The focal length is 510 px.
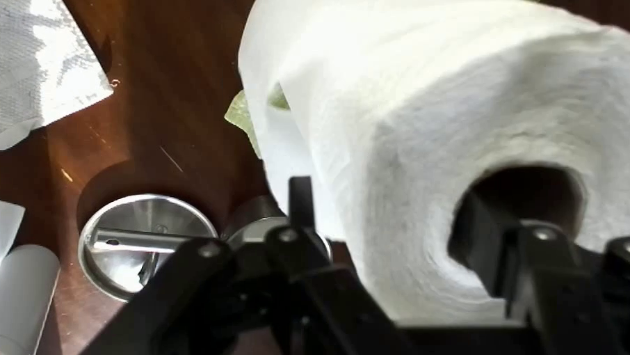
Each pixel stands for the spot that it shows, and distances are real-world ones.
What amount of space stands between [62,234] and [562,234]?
2.217 feet

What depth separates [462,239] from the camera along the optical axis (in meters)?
0.163

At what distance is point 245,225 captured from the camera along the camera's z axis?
26.16 inches

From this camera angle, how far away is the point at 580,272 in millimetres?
105

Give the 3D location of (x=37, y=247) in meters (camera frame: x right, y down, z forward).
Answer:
(-0.370, 0.093, 0.671)

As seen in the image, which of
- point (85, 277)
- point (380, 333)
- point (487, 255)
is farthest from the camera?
point (85, 277)

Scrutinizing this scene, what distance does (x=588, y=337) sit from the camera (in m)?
0.085

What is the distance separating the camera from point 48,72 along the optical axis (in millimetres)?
562

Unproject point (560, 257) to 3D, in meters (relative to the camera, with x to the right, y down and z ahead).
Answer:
(0.055, 0.018, 0.118)

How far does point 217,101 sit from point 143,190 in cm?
15.9

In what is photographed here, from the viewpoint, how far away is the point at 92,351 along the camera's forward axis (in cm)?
8.7

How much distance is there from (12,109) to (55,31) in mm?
109

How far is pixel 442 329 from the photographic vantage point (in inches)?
3.85

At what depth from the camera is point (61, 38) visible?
54.7cm

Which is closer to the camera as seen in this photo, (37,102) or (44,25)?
(44,25)

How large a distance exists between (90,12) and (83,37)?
0.029 m

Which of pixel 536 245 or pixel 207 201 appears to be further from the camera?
pixel 207 201

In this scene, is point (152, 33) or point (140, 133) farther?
point (140, 133)

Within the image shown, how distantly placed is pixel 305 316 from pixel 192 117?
0.556m

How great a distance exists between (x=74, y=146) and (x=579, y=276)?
0.620 metres

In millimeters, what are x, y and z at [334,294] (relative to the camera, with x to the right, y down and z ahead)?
(3, 22, 97)

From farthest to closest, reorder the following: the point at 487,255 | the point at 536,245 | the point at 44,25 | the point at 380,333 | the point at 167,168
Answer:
the point at 167,168, the point at 44,25, the point at 487,255, the point at 536,245, the point at 380,333

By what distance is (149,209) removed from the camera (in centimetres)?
67.1
